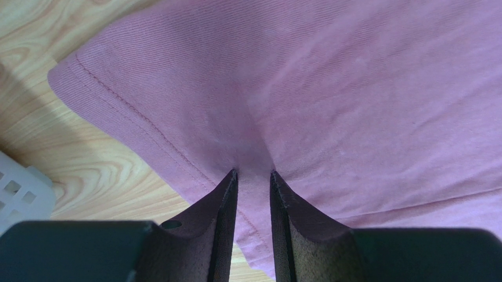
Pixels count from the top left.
Prompt: Sorting detections by x ascending, would the pink t-shirt at x=339, y=91 come before or after an object sitting exactly at the image centre?
a: before
b: after
Response: b

Prompt: To find the white basket at x=26, y=193 in a copy of this photo flipped top-to-bottom, should you look on the left or right?
a: right
b: left
Response: b

